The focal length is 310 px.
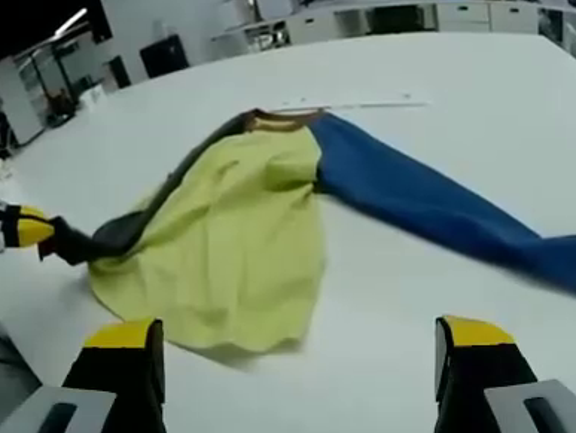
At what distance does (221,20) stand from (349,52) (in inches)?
85.56

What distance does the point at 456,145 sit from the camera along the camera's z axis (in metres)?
0.352

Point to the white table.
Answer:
(573, 125)

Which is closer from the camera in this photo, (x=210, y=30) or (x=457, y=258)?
(x=457, y=258)

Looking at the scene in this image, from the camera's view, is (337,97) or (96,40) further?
(96,40)

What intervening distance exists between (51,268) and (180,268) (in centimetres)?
25.8

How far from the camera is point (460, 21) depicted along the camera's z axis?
64.11 inches

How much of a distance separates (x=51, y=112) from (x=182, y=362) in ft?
20.439

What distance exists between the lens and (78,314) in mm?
293

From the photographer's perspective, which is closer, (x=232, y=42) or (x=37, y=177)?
(x=37, y=177)

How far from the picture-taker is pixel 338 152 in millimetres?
382

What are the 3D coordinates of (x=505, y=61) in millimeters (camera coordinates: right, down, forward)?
(492, -338, 523)

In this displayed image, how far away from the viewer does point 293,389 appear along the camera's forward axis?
0.195 meters

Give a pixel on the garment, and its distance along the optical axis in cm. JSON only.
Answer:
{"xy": [261, 229], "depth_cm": 32.1}

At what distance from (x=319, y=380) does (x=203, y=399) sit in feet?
0.287

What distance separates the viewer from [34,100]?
4085 mm

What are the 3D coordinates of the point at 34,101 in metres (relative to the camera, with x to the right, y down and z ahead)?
(-4.668, -1.925, 4.092)

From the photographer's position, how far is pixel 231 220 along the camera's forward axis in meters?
0.337

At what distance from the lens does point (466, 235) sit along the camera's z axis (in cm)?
23.8
